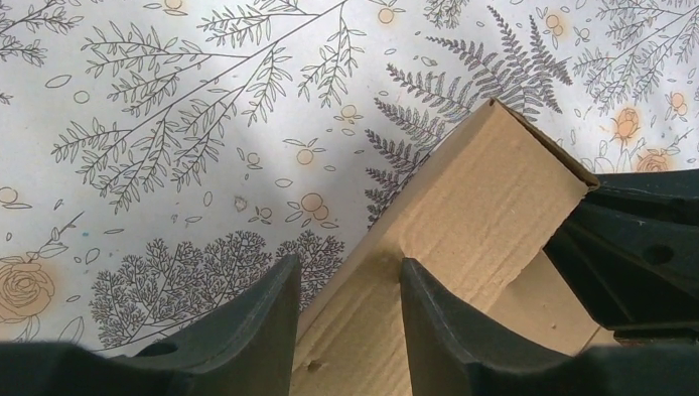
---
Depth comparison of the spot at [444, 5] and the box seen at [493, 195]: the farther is the spot at [444, 5].
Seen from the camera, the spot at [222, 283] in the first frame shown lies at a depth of 22 centimeters.
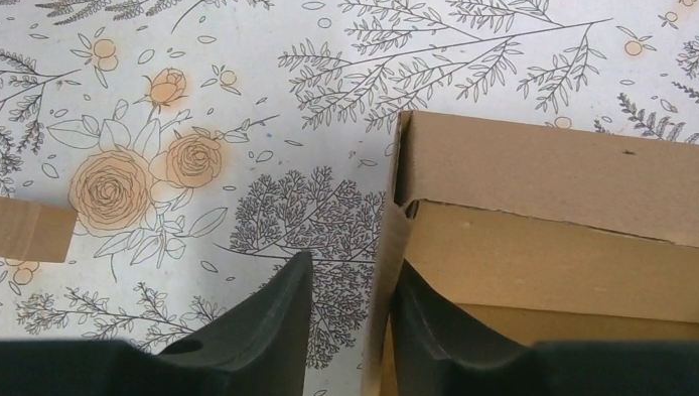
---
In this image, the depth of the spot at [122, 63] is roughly 22 centimeters.
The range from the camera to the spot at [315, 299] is 19 centimeters.
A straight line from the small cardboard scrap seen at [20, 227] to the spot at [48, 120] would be 6 centimeters long.
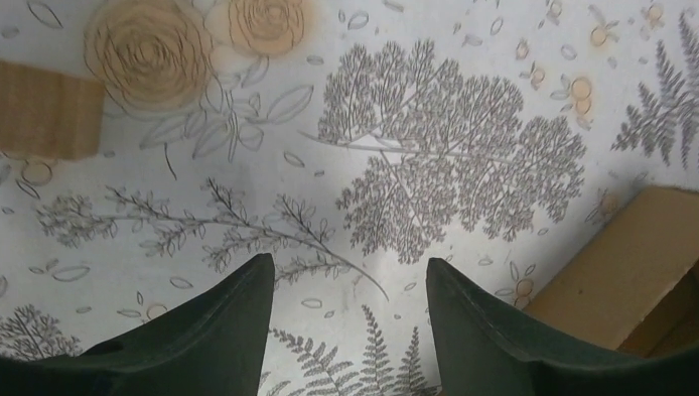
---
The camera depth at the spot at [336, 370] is 19 centimeters.
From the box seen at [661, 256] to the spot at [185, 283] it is 20 centimeters.
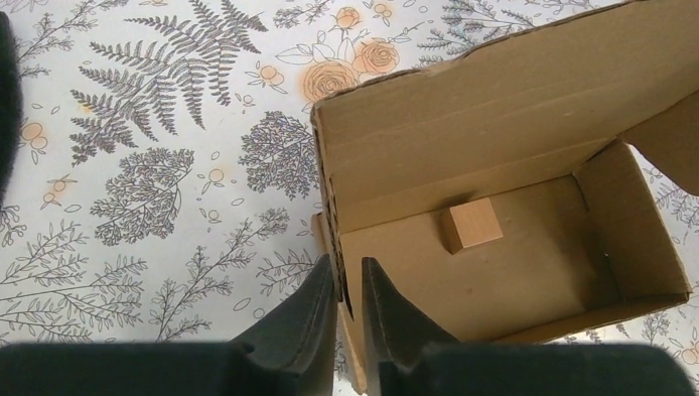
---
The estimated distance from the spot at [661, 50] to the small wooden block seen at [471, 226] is 14 centimeters.
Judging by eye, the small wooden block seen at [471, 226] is 25 centimeters from the camera.
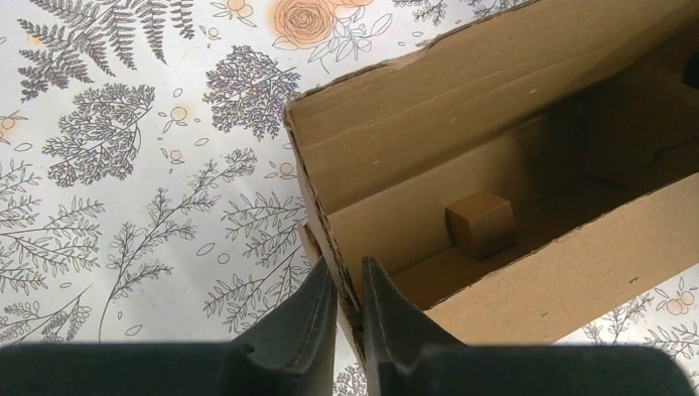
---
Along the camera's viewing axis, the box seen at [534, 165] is 24 centimeters out.
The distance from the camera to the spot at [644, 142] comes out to 21 centimeters.
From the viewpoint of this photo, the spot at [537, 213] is 24 centimeters away.
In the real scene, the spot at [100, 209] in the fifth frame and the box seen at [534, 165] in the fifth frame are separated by 24 centimeters, point to point.
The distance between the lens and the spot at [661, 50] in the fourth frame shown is 13 centimeters.
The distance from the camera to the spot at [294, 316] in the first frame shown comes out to 13 centimeters.
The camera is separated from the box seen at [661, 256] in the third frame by 18 centimeters.
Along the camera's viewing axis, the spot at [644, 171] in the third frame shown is 21 centimeters out.
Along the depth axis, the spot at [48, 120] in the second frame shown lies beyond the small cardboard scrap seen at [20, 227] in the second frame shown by 3 centimeters.
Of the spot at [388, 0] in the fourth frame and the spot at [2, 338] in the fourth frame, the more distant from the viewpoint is the spot at [388, 0] in the fourth frame.
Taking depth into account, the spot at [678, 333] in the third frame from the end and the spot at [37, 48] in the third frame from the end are 32 centimeters apart.
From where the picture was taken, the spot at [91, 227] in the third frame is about 15 centimeters away.
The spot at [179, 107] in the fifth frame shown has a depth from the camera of 26 centimeters.
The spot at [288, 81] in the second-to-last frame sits 30 centimeters from the camera.
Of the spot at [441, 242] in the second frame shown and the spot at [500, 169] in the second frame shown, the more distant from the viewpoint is the spot at [441, 242] in the second frame shown.
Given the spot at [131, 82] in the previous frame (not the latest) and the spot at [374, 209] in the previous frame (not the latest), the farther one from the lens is the spot at [131, 82] in the previous frame (not the latest).
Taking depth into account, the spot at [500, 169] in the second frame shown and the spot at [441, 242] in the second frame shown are 5 centimeters apart.
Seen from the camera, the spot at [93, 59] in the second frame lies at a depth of 22 centimeters.
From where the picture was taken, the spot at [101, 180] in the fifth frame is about 25 centimeters away.
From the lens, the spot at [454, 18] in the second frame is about 22 centimeters away.
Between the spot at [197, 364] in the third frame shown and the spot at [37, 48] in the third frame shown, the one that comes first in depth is the spot at [197, 364] in the third frame shown.
